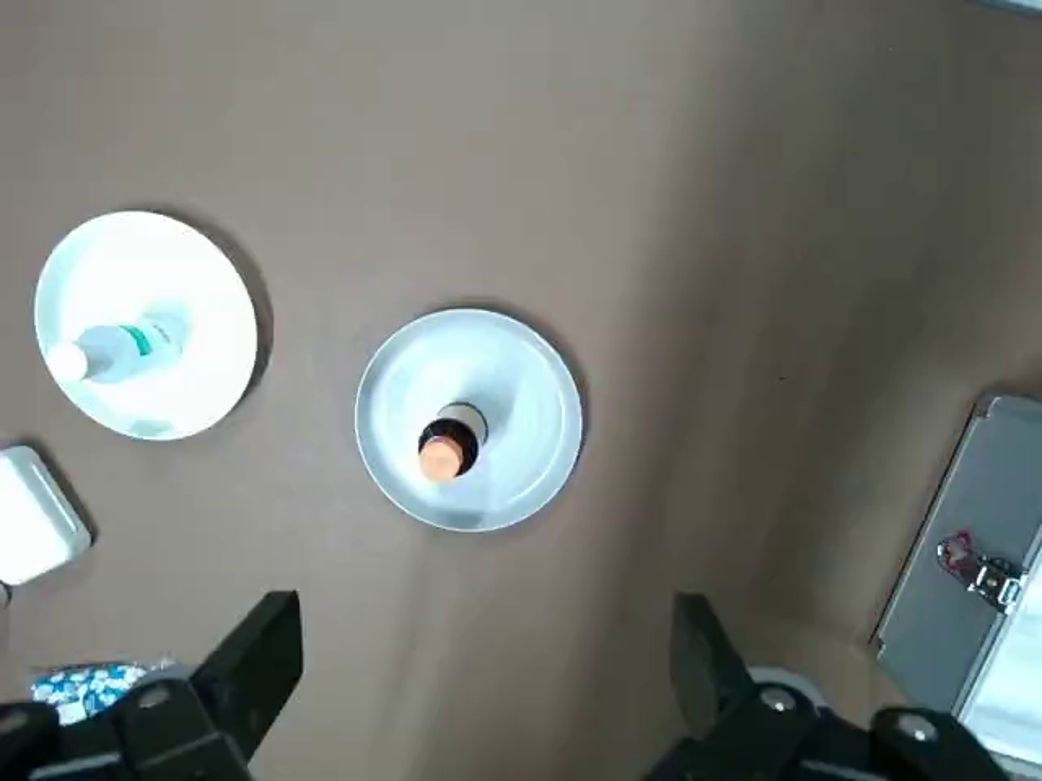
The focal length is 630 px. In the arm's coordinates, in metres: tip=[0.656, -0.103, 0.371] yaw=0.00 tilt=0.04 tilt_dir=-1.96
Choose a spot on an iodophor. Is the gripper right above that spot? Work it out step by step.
Iodophor: at (455, 441)
Spot straight below the gripper: (528, 387)
Gap right in the image: about -0.048 m
Gap up in the image: about -0.025 m
Image right, in the arm's axes = (cos(yaw), sin(yaw)) = (cos(0.00), sin(0.00)) = (1.000, 0.000)
Image up, in the arm's axes = (-sin(yaw), cos(yaw)) = (0.000, 1.000)
Move = gap right * image right + gap up * image up = -0.048 * (1.000, 0.000) + (-0.025) * (0.000, 1.000) = (-0.048, -0.025) m
Target = tip + move = (0.656, -0.103) + (-0.048, -0.025) = (0.608, -0.128) m
Distance to move = sqrt((-0.048)^2 + (-0.025)^2) = 0.054 m
Lined up (within 0.02 m)? 0.054 >= 0.02, so no
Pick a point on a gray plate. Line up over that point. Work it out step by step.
Gray plate: at (525, 360)
Spot straight below the gripper: (528, 387)
Gap right in the image: about -0.003 m
Gap up in the image: about 0.023 m
Image right, in the arm's axes = (cos(yaw), sin(yaw)) = (cos(0.00), sin(0.00)) = (1.000, 0.000)
Image up, in the arm's axes = (-sin(yaw), cos(yaw)) = (0.000, 1.000)
Move = gap right * image right + gap up * image up = -0.003 * (1.000, 0.000) + 0.023 * (0.000, 1.000) = (-0.003, 0.023) m
Target = tip + move = (0.656, -0.103) + (-0.003, 0.023) = (0.653, -0.080) m
Distance to move = sqrt((-0.003)^2 + 0.023^2) = 0.023 m
Lined up already (within 0.02 m)? 0.023 >= 0.02, so no
